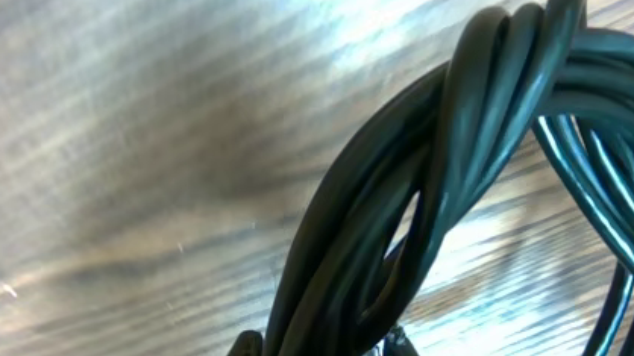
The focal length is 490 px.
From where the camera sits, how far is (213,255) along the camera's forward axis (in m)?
0.161

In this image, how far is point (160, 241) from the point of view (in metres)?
0.159

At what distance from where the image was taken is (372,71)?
0.497ft

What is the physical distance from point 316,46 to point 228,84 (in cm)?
2.9

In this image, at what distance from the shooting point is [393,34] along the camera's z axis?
0.490ft

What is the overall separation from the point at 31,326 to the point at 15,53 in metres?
0.087

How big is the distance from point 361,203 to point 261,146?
0.077 meters

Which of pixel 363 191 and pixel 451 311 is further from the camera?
pixel 451 311

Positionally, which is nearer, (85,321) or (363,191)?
(363,191)

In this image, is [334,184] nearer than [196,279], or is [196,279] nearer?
[334,184]

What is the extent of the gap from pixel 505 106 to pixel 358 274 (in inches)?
1.43

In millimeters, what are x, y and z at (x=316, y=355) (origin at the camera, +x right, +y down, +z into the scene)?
(0, 30, 82)

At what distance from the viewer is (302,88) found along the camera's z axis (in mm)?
151

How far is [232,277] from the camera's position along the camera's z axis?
16.4cm

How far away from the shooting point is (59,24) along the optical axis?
143 millimetres

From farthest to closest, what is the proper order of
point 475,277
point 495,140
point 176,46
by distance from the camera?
point 475,277 > point 176,46 > point 495,140

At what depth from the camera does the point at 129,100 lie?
14.9 centimetres

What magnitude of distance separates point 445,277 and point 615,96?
0.297ft

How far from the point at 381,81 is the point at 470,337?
9.7cm

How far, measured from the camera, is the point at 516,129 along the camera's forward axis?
7.9cm

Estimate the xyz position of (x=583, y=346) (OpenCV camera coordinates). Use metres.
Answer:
(0.100, 0.064, 0.180)

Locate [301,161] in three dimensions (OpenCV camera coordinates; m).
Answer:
(-0.005, -0.005, 0.156)

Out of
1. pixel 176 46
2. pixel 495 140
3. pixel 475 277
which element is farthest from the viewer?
pixel 475 277
